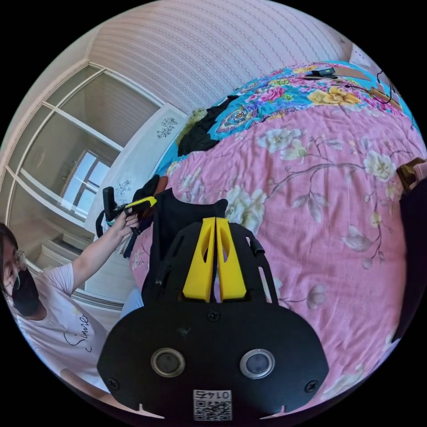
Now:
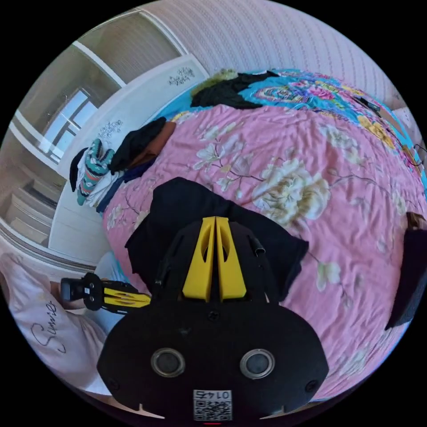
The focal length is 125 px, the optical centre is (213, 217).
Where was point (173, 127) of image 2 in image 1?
[166, 181]
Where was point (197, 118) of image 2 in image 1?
[180, 168]
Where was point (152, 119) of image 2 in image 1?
[154, 172]
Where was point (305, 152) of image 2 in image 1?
[244, 175]
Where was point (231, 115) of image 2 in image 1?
[199, 160]
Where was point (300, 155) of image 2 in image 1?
[239, 179]
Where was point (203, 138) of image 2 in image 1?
[181, 188]
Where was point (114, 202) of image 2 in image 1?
[135, 248]
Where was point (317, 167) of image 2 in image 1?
[255, 184]
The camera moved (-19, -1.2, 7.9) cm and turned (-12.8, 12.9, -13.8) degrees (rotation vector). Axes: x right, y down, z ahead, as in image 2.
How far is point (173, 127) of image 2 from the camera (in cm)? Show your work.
Match in image 1: (166, 181)
Lens distortion: too large to triangulate
Depth by eye ≈ 58.5 cm
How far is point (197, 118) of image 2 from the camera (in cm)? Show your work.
Match in image 1: (180, 168)
Lens distortion: too large to triangulate
Depth by eye ≈ 54.4 cm
